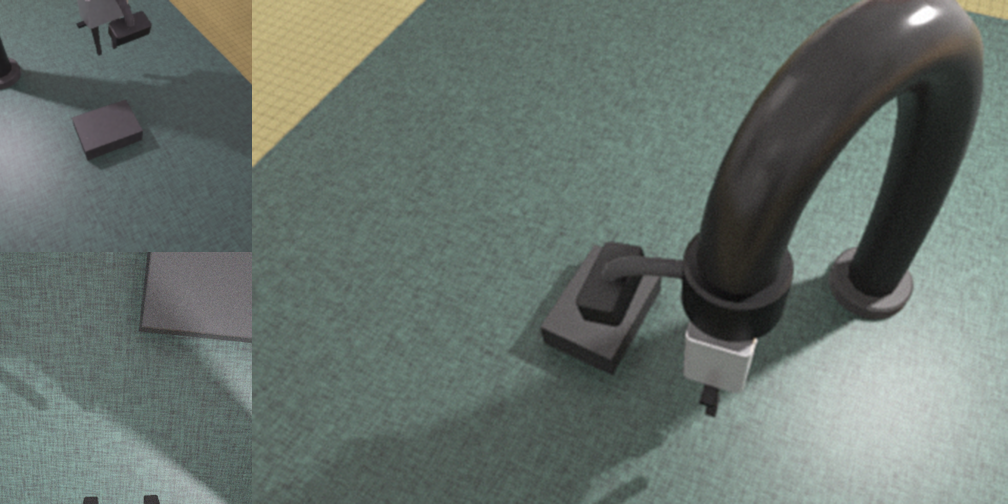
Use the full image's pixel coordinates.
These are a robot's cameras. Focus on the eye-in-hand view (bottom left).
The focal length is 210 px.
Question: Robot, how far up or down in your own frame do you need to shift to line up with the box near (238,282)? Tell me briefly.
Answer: Jog 5.5in up.

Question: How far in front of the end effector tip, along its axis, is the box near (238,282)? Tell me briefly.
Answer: About 1.2in.

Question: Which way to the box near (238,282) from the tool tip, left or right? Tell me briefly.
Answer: Confirmed: right.

